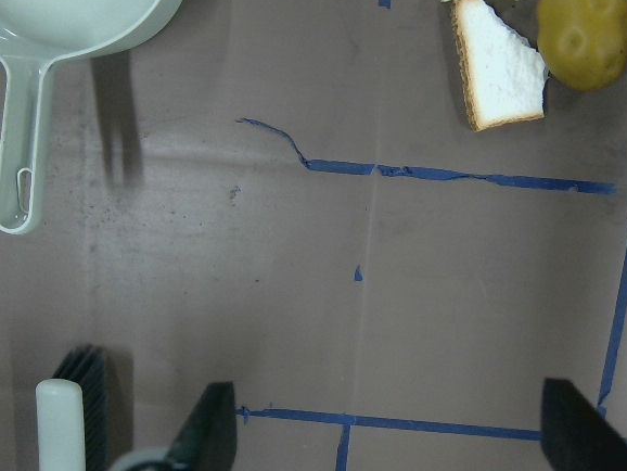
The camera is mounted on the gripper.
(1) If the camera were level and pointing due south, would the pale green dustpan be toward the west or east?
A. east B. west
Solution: A. east
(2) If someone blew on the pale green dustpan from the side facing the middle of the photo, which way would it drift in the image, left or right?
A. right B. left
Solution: B. left
